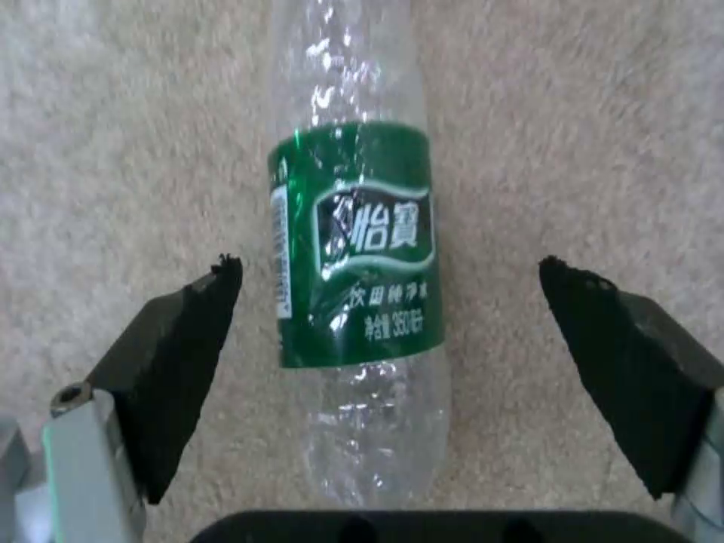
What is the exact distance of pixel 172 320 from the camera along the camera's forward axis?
8.7cm

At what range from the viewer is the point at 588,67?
0.503ft

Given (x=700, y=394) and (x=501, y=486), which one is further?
(x=501, y=486)

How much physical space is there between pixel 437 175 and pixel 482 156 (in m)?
0.02

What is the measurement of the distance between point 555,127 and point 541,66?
20 millimetres

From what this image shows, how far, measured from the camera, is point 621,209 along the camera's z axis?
0.509ft

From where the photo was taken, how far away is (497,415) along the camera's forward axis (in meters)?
0.16

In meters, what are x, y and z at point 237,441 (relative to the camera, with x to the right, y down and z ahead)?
(-0.061, 0.061, 0.177)

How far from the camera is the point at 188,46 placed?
170mm

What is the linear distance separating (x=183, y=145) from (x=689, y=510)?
19.7 cm

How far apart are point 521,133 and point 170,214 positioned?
0.534 feet

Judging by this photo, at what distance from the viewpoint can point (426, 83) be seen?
0.16 m

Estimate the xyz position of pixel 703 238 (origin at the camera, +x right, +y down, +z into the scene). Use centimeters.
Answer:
(14.2, -1.1, 15.2)

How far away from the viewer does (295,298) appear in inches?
4.71

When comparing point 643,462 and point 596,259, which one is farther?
point 596,259

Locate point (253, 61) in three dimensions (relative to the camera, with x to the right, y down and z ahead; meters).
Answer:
(-0.050, -0.072, 0.167)

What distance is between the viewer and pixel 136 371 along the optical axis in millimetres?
75

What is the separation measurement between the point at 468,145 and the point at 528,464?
110 mm

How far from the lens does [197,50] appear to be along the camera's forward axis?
16.9 cm

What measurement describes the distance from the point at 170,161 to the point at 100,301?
0.06m

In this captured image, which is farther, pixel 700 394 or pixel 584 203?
pixel 584 203
